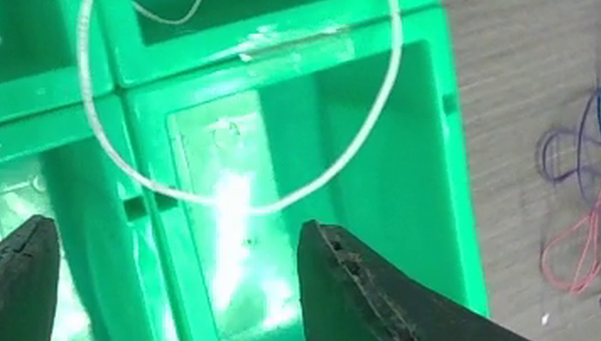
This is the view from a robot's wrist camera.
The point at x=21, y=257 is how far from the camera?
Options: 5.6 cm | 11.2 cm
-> 11.2 cm
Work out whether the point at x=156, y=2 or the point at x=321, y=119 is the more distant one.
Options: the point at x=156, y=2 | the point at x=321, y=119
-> the point at x=321, y=119
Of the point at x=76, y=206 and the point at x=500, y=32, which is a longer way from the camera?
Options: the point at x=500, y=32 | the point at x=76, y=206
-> the point at x=500, y=32
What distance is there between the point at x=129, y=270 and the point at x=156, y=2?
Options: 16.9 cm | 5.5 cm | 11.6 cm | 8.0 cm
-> 11.6 cm
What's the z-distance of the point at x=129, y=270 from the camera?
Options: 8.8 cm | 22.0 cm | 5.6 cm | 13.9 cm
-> 22.0 cm
